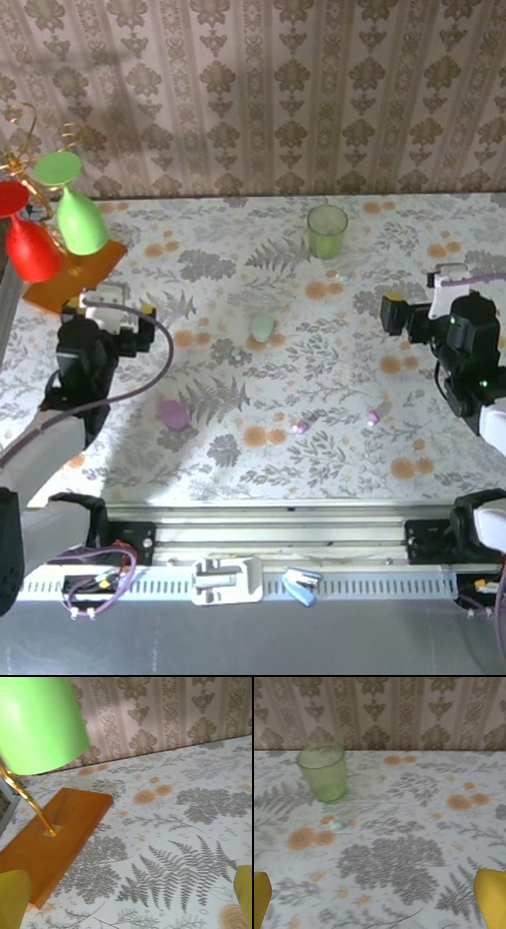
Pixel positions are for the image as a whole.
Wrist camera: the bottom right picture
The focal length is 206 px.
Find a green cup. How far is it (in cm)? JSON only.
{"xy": [322, 771], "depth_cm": 32.5}
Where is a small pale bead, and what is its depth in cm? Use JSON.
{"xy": [337, 825], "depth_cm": 34.2}
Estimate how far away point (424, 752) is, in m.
0.488
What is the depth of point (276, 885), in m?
0.287
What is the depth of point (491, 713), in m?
0.430
